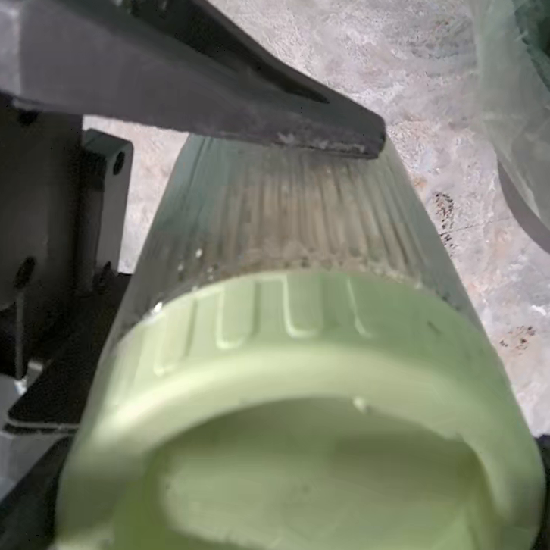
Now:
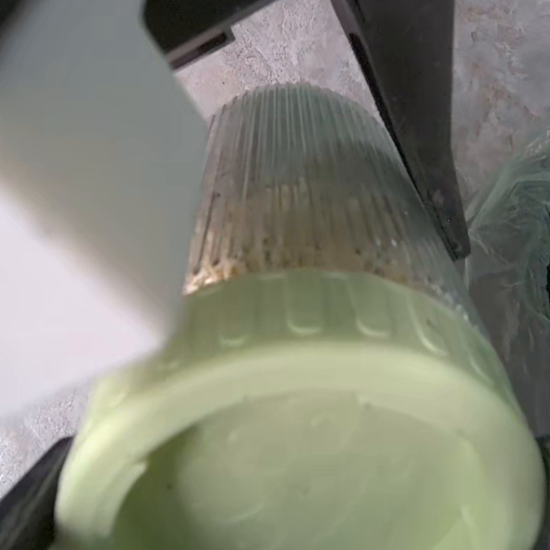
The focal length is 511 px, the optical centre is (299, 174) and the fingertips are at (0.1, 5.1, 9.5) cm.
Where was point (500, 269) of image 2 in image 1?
[520, 127]
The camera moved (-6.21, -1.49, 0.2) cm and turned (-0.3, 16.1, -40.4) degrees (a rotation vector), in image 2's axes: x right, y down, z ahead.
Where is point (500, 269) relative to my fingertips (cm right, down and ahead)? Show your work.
In image 1: (520, 127)
Lens distortion: small
Corrected for the turn = (520, 127) rotated by (0.3, -16.1, 40.4) degrees = (356, 224)
Disparity in x = 356 - 500 = -144 px
Pixels from centre = 356 - 299 = 57 px
Depth = (focal length · move right - pixels from centre · move ahead) / disparity = (511 · (-6.21) - 57 · 0.2) / (-144) = (-3173.31 - 11.4) / (-144) = -3184.71 / (-144) = 22.1 cm
Right of the camera ≈ 8.7 cm
Down from the camera ≈ 3.8 cm
From the fingertips = (right, down, depth) - fingertips = (8.7, 3.8, 22.1) - (0.1, 5.1, 9.5) = (8.6, -1.3, 12.6) cm
Between the fingers? no
